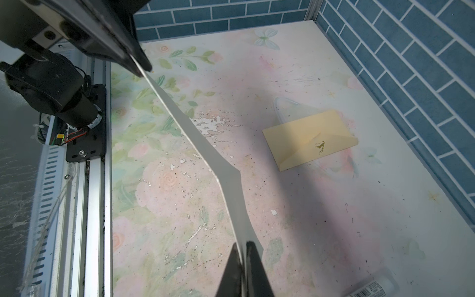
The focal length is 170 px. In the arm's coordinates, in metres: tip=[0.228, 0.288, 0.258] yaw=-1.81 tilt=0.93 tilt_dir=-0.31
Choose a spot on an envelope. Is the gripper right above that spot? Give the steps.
Envelope: pixel (307, 138)
Going straight down, the gripper lands at: (228, 246)
Gap right in the image: about 0.195 m
Gap up in the image: about 0.227 m
Image right, in the arm's axes = (cos(yaw), sin(yaw)) = (cos(-1.81), sin(-1.81)) = (-0.237, -0.972)
Image up, in the arm's axes = (-sin(yaw), cos(yaw)) = (0.972, -0.237)
Move = gap right * image right + gap up * image up = 0.195 * (-0.237, -0.972) + 0.227 * (0.972, -0.237) = (0.174, -0.243) m
Goal = tip + move = (0.228, 0.288) + (0.174, -0.243) = (0.402, 0.045) m
Distance to move = sqrt(0.174^2 + (-0.243)^2) = 0.299 m
Lined up (within 0.02 m)? 0.299 >= 0.02, so no
